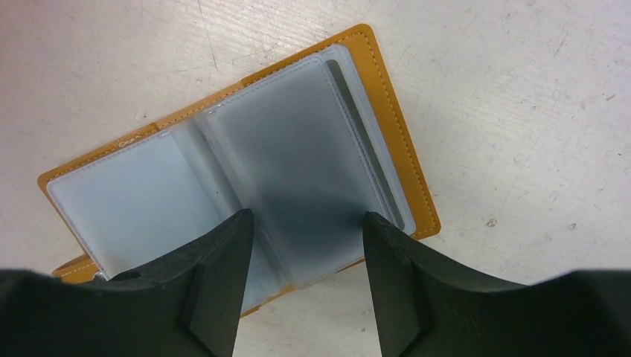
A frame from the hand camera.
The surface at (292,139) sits 0.141 meters from the camera.
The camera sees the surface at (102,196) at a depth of 0.134 meters.
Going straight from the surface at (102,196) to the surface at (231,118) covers 0.063 meters.
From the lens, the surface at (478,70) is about 0.143 meters away.
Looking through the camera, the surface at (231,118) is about 0.137 meters away.
